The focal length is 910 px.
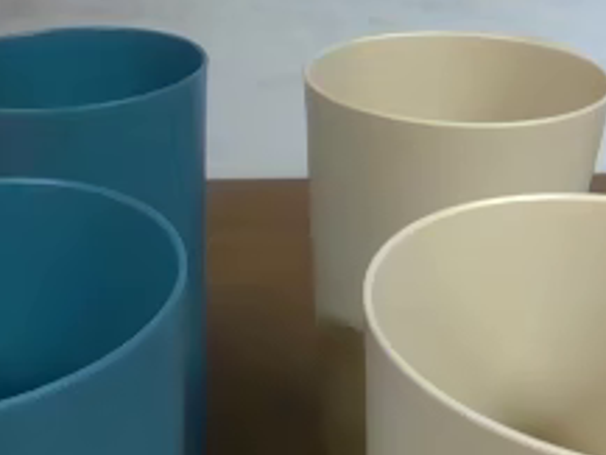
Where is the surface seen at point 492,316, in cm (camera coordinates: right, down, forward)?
(4.1, 2.0, 20.0)

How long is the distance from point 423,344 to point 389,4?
0.431 m

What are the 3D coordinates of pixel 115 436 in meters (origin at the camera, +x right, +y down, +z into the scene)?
(-0.030, 0.034, 0.144)

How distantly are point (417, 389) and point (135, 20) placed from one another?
492 mm

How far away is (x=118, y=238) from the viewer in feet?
0.613

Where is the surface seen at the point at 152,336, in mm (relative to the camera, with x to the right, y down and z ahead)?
(-25, 18, 146)

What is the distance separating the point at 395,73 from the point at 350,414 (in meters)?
0.116

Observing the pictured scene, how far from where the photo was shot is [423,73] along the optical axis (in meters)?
0.314

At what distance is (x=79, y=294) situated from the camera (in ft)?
0.653

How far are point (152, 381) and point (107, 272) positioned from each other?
0.157 ft

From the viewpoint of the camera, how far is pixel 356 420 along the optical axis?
0.305m

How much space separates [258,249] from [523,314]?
34.5cm

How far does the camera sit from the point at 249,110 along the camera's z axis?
0.612 m

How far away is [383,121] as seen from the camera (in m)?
0.239

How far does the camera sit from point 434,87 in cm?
31.5

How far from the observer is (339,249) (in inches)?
10.73

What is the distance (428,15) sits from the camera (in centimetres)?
58.9
